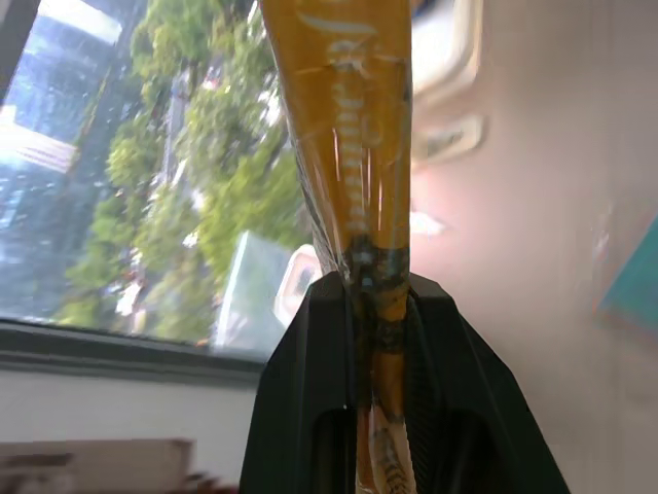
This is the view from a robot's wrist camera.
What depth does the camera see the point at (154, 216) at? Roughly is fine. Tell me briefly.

In camera coordinates, the point at (154, 216) has a depth of 82 centimetres.

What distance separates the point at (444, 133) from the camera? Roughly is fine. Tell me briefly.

The estimated depth of the point at (444, 133) from the camera is 49 centimetres.

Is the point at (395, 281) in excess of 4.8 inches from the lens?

no

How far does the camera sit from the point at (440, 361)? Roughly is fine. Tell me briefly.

The camera is separated from the point at (440, 361) by 6 centimetres.

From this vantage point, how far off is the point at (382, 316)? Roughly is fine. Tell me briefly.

The range from the camera to the point at (382, 316) is 8 centimetres.

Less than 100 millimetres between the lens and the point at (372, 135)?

yes

